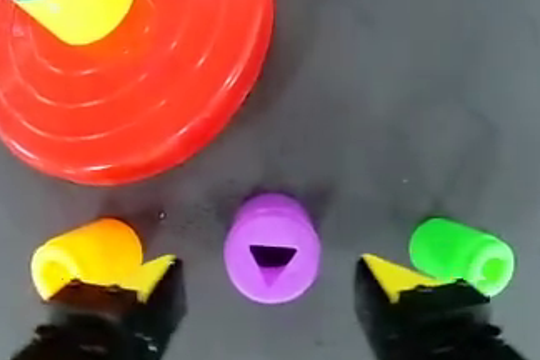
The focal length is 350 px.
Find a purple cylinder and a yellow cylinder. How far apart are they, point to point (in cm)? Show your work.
Purple cylinder: at (272, 254), depth ≈ 10.8 cm
Yellow cylinder: at (97, 254), depth ≈ 11.7 cm
Difference in the image plane ≈ 6.9 cm
Depth difference = 11.7 - 10.8 = 0.9 cm
Straight-line distance = sqrt(difference in the image plane^2 + depth difference^2) = sqrt(6.9^2 + 0.9^2) = 7.0 cm
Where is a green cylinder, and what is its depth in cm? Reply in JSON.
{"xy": [449, 250], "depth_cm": 12.5}
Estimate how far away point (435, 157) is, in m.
0.164
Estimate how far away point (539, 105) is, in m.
0.169
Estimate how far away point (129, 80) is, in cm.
13.9
